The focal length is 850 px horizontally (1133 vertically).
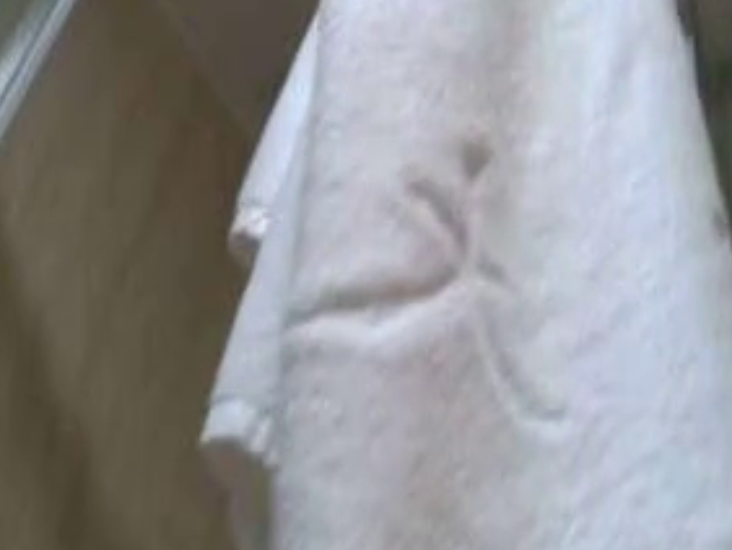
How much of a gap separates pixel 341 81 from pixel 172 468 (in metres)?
0.983

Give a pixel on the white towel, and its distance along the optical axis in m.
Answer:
(497, 278), 0.303 m

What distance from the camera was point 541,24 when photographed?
0.392 metres

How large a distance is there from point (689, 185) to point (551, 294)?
0.072m

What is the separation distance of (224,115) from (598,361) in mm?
1241

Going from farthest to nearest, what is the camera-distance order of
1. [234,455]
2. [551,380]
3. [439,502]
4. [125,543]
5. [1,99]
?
1. [125,543]
2. [1,99]
3. [234,455]
4. [551,380]
5. [439,502]

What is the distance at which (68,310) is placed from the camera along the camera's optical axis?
1.138 metres

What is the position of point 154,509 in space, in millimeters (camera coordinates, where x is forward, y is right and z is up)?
(1185, -292, -247)

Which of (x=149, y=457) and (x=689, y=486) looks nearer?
(x=689, y=486)

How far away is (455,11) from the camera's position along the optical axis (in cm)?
35.4

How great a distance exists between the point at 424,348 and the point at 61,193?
1.005 meters

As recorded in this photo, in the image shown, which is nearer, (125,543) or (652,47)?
(652,47)

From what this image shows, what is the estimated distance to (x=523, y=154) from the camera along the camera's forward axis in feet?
1.138

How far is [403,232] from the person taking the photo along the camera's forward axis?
0.282 m

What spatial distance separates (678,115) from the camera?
0.361m

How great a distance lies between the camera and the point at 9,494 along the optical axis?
3.325ft

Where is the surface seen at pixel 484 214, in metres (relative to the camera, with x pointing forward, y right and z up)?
(0.313, 0.044, 0.016)

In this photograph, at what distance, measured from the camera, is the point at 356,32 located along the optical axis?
1.095 feet
